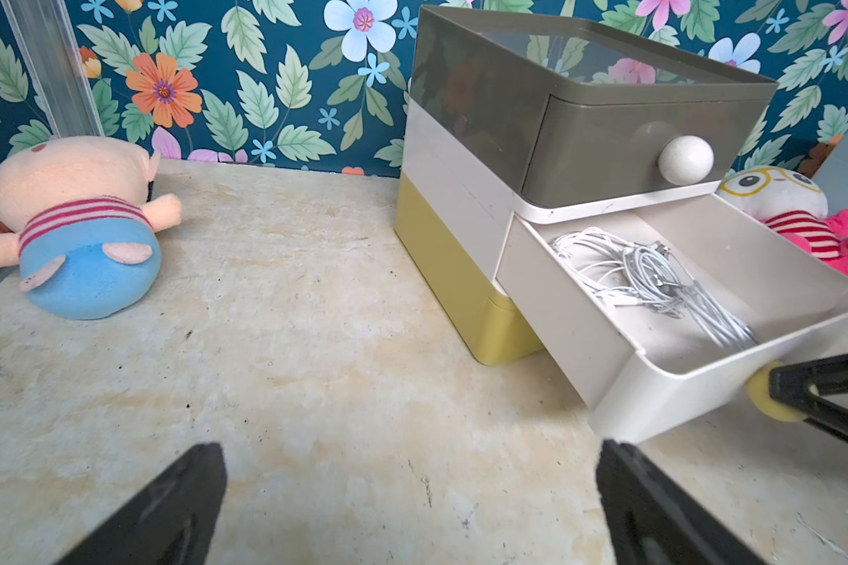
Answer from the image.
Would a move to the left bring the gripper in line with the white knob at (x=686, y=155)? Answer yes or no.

No

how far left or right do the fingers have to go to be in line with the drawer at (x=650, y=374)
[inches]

4.1 in to the right

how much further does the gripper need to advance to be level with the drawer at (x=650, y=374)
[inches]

2.8 in

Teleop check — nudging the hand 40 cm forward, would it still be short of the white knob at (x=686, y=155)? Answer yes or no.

No

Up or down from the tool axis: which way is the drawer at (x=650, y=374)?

Down

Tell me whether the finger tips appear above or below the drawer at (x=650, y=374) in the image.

Below

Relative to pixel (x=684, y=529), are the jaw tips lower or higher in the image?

Higher

